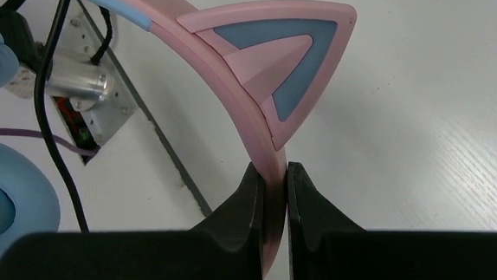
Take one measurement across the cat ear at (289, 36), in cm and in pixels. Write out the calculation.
Physical size ~ 3.7 cm
Edge pixels: (236, 77), (333, 3)
Size in pixels = sqrt((333 - 236)**2 + (77 - 3)**2) = 122 px
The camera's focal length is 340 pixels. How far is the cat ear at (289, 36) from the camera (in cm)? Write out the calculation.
Distance = focal length * physical size / size in pixels = 340 * 3.7 / 122 = 10.3 cm
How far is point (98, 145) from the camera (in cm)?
48.6
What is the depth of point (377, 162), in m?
0.34
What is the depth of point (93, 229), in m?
0.48
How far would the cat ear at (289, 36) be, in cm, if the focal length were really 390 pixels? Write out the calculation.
Distance = focal length * physical size / size in pixels = 390 * 3.7 / 122 = 11.8 cm
